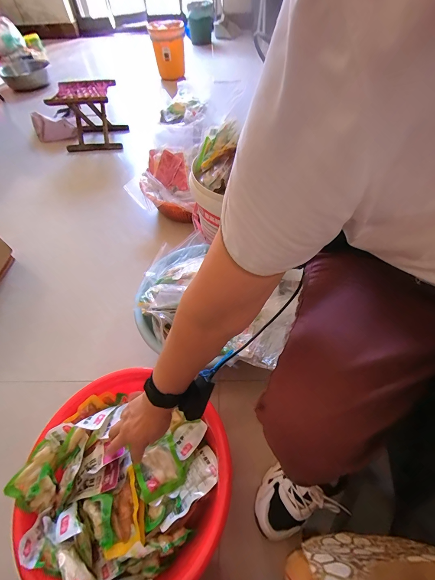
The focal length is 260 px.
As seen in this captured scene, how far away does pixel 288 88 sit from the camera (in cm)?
13.6

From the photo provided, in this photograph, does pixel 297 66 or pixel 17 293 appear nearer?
pixel 297 66

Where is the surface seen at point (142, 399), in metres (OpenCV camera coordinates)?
(-0.121, 0.177, 0.423)

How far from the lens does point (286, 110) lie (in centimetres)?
14.2

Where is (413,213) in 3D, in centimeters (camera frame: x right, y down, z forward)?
(14.8, -5.7, 19.6)

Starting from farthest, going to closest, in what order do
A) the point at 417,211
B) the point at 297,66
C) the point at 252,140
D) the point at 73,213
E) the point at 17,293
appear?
the point at 73,213 > the point at 17,293 > the point at 417,211 > the point at 252,140 > the point at 297,66

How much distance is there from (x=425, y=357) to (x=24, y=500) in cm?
61.7

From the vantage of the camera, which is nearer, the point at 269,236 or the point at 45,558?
the point at 269,236

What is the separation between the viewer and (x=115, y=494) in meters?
0.467

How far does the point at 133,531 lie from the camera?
43.4cm

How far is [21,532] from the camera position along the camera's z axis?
42.6 cm

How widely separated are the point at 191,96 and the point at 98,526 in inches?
58.67

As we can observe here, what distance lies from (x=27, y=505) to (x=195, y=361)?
393 mm

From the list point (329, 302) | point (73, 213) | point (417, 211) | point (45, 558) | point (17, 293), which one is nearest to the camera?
point (417, 211)

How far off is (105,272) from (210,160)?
1.861 ft

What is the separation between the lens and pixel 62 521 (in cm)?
44.0

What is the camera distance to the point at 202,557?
0.402 meters

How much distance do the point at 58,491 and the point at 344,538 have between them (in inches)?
20.68

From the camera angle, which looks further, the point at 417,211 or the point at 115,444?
the point at 115,444

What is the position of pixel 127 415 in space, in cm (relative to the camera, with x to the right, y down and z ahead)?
(-15.2, 21.1, 43.9)

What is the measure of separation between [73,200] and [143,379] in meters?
1.143

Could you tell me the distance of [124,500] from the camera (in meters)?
0.459

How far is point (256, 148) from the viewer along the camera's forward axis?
0.545 ft
